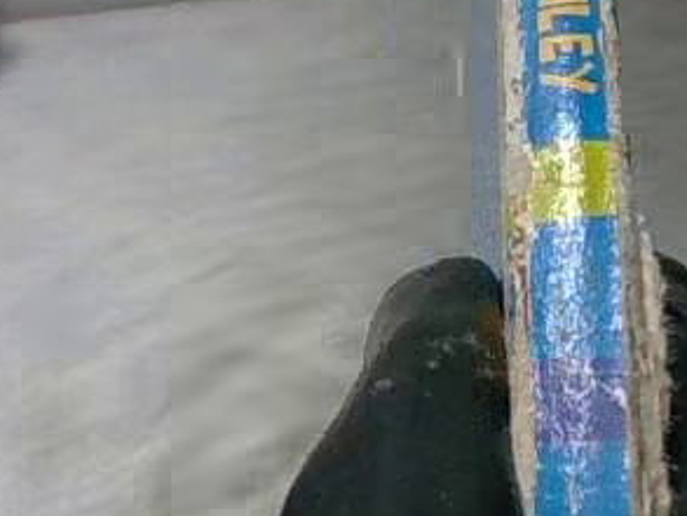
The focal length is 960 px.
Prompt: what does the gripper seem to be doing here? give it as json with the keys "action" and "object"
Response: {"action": "gripping or picking up", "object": "book"}

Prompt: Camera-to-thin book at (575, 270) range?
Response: 69 mm.

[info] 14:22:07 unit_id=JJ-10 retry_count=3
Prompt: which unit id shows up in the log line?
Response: JJ-10

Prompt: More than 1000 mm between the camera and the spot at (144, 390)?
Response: No

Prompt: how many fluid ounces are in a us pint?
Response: there are 16 fluid ounces in a us pint.

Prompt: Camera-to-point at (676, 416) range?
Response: Close to 65 mm.

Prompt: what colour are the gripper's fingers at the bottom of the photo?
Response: they're black.

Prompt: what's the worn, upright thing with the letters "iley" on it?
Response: it looks like a book seen from its spine.

